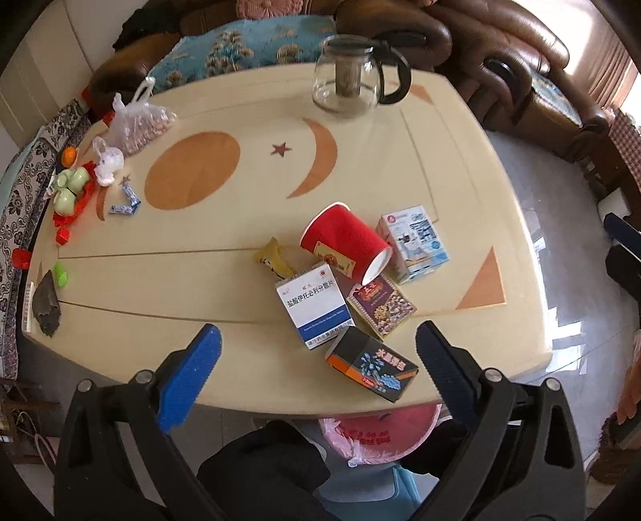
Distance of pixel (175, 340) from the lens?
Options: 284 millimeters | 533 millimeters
284 millimeters
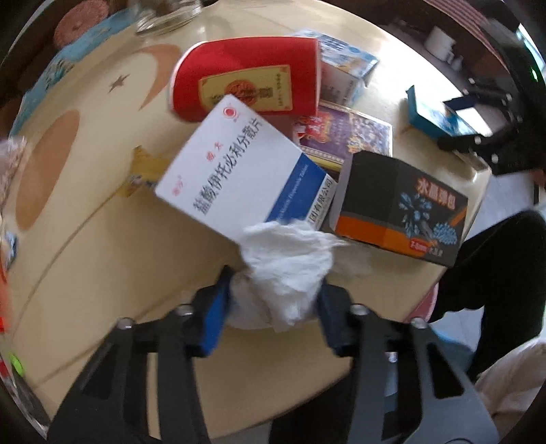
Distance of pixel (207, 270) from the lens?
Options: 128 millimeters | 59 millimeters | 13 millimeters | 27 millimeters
128 millimeters
